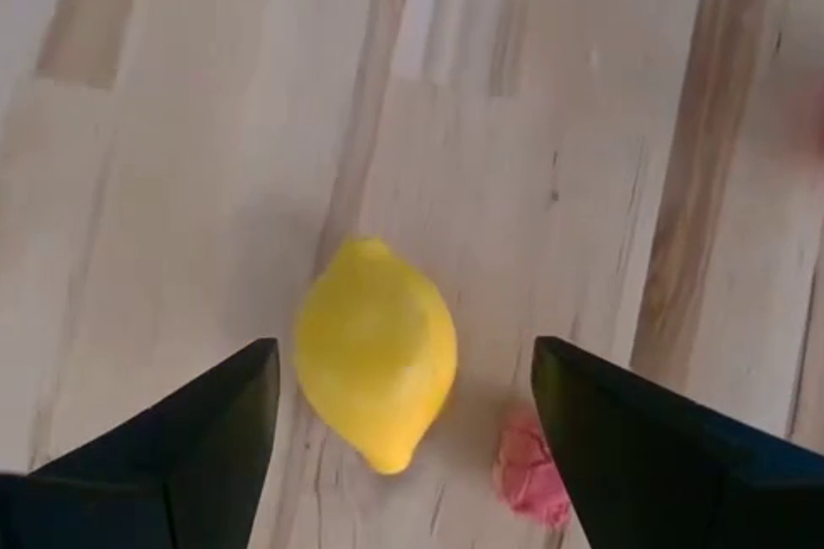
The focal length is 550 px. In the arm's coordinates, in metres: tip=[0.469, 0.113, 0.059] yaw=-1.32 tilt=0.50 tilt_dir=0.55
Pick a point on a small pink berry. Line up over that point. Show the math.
Small pink berry: at (534, 467)
Where the gripper would land: (418, 357)
Error right in the picture ~ 0.029 m
Error up in the picture ~ -0.029 m
Picture right, in the arm's axes = (cos(yaw), sin(yaw)) = (cos(-1.32), sin(-1.32)) = (0.248, -0.969)
Picture up, in the arm's axes = (-sin(yaw), cos(yaw)) = (0.969, 0.248)
Move = error right * picture right + error up * picture up = 0.029 * (0.248, -0.969) + (-0.029) * (0.969, 0.248) = (-0.021, -0.035) m
New position = tip + move = (0.469, 0.113) + (-0.021, -0.035) = (0.448, 0.078) m
Length of the move = sqrt((-0.021)**2 + (-0.035)**2) = 0.041 m
Lined up already (within 0.02 m)? 0.041 >= 0.02, so no
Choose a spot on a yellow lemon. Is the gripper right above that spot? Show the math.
Yellow lemon: at (377, 353)
Where the gripper would land: (418, 357)
Error right in the picture ~ -0.010 m
Error up in the picture ~ 0.001 m
Picture right, in the arm's axes = (cos(yaw), sin(yaw)) = (cos(-1.32), sin(-1.32)) = (0.248, -0.969)
Picture up, in the arm's axes = (-sin(yaw), cos(yaw)) = (0.969, 0.248)
Move = error right * picture right + error up * picture up = -0.010 * (0.248, -0.969) + 0.001 * (0.969, 0.248) = (-0.002, 0.010) m
New position = tip + move = (0.469, 0.113) + (-0.002, 0.010) = (0.467, 0.123) m
Length of the move = sqrt((-0.002)**2 + 0.010**2) = 0.010 m
Lined up (within 0.02 m)? 0.010 < 0.02, so yes
